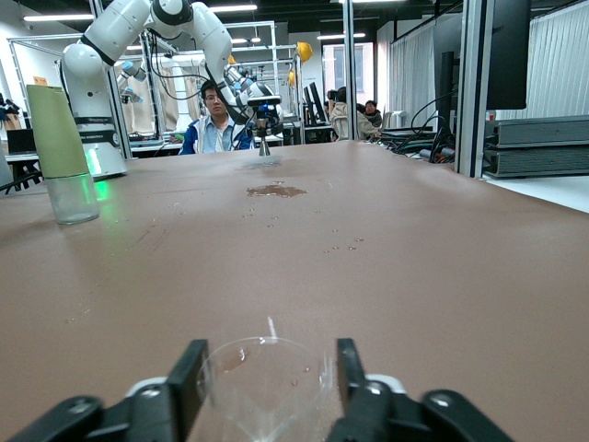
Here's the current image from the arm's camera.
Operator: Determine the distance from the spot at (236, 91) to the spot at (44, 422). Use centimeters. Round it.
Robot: 112 cm
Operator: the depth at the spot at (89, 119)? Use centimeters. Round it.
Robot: 109 cm
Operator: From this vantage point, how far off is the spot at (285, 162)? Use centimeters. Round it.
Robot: 121 cm
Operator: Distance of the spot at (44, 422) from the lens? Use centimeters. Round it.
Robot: 10 cm
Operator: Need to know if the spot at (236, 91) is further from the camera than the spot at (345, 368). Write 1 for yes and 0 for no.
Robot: 1
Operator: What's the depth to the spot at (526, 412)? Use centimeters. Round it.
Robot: 19 cm
